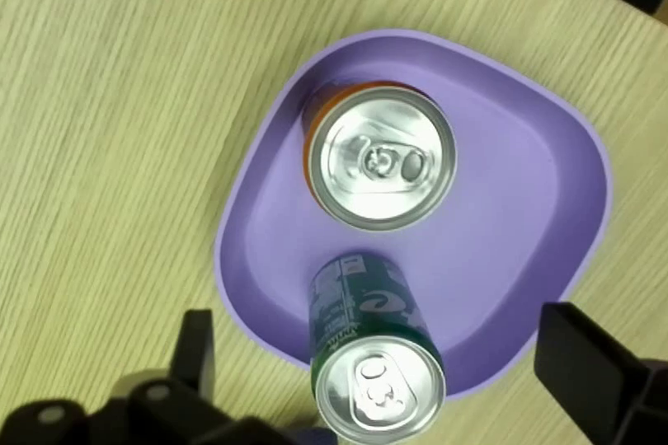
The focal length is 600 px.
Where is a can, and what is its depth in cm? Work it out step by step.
Location: (376, 356)
Edges: (311, 367), (426, 331)
Span in pixels = sqrt((426 - 311)^2 + (367 - 331)^2) = 121 px
Actual span: about 5.1 cm
Depth = focal length * actual span / span in pixels = 600 * 5.1 / 121 = 25.3 cm
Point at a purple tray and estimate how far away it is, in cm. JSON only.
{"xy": [493, 257], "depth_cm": 34.3}
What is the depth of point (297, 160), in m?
0.326
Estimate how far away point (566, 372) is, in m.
0.145
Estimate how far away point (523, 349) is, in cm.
33.0
